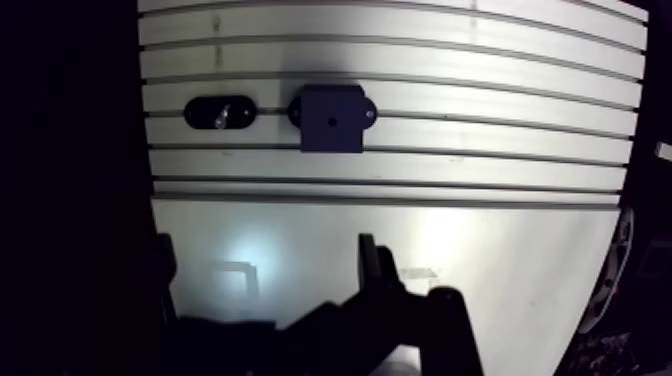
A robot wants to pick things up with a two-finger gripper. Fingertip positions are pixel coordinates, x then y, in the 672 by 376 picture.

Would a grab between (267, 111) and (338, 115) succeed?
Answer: No

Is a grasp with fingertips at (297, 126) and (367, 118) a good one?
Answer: Yes

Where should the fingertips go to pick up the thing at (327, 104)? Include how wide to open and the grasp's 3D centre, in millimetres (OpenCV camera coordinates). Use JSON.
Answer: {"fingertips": [[296, 116], [369, 117]], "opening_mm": 90, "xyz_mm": [1, -102, 470]}

